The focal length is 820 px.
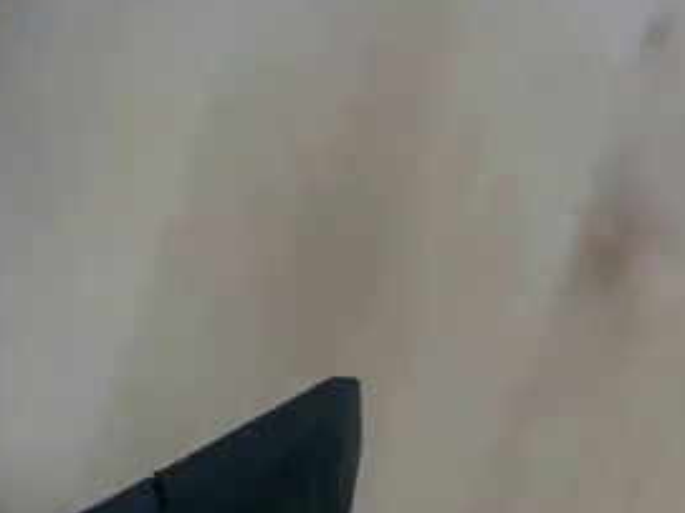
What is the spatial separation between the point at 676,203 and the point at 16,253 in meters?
0.240

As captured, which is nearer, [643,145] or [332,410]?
[332,410]

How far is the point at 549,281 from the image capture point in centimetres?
30.5

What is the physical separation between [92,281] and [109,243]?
0.015 meters

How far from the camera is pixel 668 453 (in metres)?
0.310

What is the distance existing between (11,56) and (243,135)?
0.079 m

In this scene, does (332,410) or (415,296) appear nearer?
(332,410)

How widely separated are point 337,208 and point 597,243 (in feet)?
0.326

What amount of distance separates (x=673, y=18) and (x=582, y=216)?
3.29 inches

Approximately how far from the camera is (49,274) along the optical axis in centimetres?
30.7

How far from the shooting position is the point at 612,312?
30.6 centimetres

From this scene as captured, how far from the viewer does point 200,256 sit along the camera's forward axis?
30.6 centimetres

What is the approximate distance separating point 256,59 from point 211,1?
0.080 feet

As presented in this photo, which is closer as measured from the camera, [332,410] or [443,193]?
[332,410]

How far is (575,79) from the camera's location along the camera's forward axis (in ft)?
0.982

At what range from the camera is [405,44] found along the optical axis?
0.300 m

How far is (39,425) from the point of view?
1.020ft

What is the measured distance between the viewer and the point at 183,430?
0.310 metres

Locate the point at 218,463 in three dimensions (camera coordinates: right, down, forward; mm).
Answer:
(-11, 20, 82)

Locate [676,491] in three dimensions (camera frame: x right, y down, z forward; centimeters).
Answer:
(13.4, 9.6, 31.1)

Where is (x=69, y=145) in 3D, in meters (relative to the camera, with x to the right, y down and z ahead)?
(-0.091, -0.038, 0.304)
